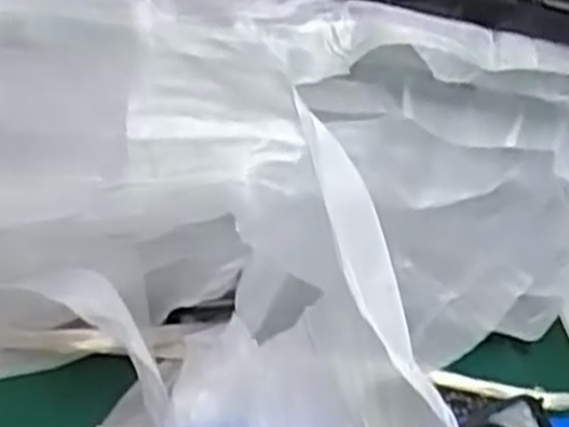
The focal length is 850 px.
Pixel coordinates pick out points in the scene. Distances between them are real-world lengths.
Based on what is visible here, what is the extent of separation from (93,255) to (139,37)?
0.100 m

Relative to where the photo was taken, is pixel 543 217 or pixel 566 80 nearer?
pixel 566 80

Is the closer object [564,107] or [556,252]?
[564,107]

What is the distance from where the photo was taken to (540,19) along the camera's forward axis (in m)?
0.309

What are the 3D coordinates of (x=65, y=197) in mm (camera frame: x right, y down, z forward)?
(-82, -6, 330)

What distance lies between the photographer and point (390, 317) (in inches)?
12.44

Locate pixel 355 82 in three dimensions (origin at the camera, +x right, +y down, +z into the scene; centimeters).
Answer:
(2.9, -5.3, 34.3)

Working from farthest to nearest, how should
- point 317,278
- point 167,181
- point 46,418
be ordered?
1. point 46,418
2. point 317,278
3. point 167,181

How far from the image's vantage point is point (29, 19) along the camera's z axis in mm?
336

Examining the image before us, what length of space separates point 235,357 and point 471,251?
0.121 m

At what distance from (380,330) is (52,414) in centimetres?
17.5

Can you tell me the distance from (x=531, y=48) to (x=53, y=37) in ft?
0.595

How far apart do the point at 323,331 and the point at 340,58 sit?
0.436 ft

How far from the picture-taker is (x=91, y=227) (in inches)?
13.48

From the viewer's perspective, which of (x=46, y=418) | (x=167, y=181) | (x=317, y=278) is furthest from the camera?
(x=46, y=418)

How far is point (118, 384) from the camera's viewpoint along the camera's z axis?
0.413 meters

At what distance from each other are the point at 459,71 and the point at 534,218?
97 mm

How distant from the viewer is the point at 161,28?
0.321 metres

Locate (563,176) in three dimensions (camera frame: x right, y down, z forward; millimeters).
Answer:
(114, -15, 342)

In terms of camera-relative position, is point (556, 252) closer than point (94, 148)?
No

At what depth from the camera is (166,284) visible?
1.296ft

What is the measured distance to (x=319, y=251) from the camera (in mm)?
344

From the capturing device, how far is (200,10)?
1.056ft
